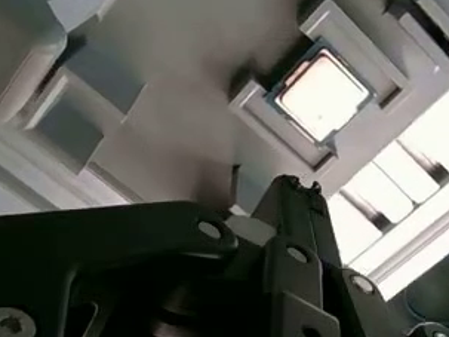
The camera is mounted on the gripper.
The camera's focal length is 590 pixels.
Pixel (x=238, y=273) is 18.3 cm above the table.
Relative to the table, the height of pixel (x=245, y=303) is 18.9 cm.
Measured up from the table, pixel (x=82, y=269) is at 20.4 cm.
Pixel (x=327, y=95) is 1.6 cm above the table.
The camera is 27.7 cm above the table.
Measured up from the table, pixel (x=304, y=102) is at 1.6 cm.
